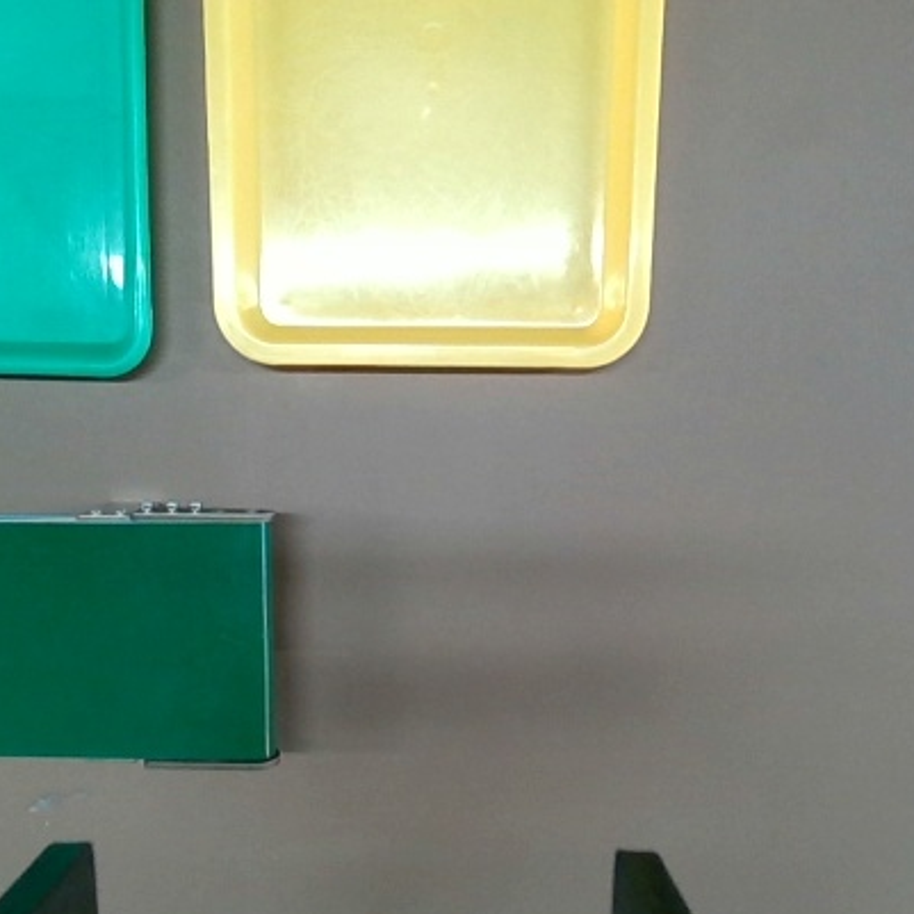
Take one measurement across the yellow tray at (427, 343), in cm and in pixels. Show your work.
Actual span ≈ 26.9 cm
Edge pixels: (210, 185), (655, 185)
Apparent span = 655 - 210 = 445 px
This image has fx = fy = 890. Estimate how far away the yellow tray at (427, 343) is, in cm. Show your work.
Distance from the camera = focal length · actual span / apparent span = 890 · 26.9 / 445 = 53.8 cm
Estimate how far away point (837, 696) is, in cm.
60.4
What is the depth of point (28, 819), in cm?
62.9
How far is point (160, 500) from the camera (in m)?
0.585
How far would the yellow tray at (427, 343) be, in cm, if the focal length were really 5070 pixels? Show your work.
Distance from the camera = focal length · actual span / apparent span = 5070 · 26.9 / 445 = 306.5 cm
